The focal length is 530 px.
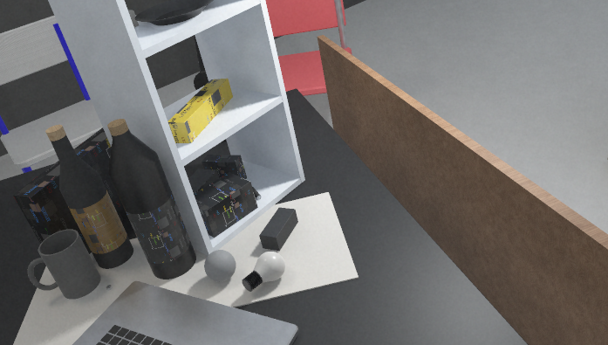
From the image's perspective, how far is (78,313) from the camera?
94.8 cm

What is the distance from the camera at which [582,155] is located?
2.111 meters

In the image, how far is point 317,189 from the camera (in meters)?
1.150

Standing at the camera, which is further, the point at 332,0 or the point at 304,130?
the point at 332,0

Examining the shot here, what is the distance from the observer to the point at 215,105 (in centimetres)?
104.3

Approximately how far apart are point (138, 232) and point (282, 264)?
0.265 m

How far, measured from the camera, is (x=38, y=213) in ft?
3.220

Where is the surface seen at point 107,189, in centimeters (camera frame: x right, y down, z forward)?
(-43.0, 3.6, 113.3)

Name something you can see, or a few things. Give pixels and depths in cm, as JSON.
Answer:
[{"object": "box", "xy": [225, 164], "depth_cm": 117.3}, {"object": "bottle", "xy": [149, 203], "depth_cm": 89.5}]

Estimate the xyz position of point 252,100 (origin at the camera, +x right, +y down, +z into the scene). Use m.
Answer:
(-0.106, -0.149, 1.078)

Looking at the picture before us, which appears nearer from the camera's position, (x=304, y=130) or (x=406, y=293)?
(x=406, y=293)

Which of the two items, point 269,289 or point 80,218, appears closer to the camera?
point 269,289

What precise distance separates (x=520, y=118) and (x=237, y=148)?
163.3 cm

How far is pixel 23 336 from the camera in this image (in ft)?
3.021

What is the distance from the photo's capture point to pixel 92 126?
210.9 centimetres

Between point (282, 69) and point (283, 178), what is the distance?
1.148 m

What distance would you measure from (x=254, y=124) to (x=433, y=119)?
1.282 ft

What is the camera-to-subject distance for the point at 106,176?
3.705 ft
